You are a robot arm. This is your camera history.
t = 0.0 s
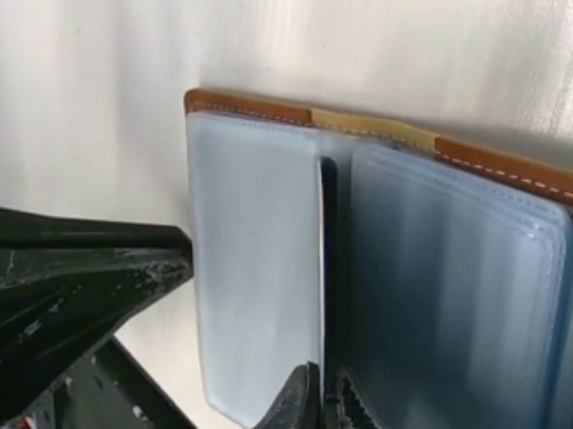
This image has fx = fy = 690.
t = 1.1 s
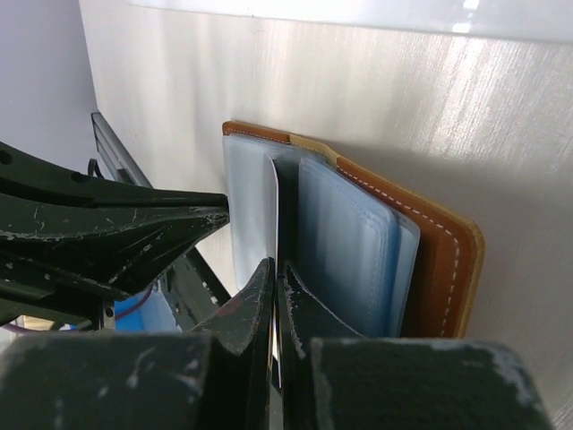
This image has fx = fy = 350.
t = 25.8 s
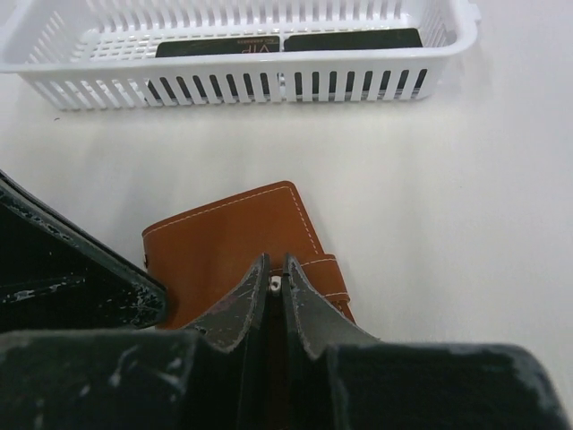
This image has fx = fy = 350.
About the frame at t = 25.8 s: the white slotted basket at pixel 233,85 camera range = 21 cm
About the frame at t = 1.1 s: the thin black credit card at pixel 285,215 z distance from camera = 15 cm
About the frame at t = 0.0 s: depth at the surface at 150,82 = 24 cm
